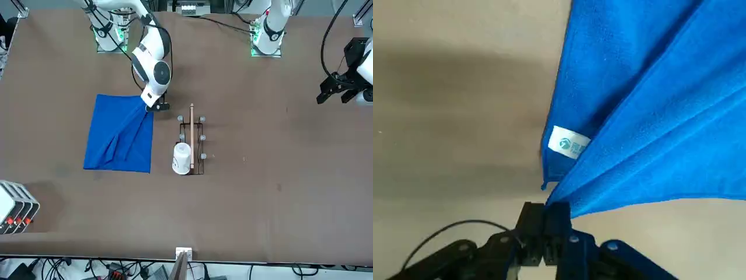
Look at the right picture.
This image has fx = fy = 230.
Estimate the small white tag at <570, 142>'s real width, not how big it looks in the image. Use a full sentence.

Measured across, the small white tag at <570, 142> comes to 2.2cm.

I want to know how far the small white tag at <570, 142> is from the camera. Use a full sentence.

The small white tag at <570, 142> lies at roughly 19.1cm from the camera.

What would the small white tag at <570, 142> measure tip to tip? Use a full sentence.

The real-world length of the small white tag at <570, 142> comes to approximately 3.1cm.

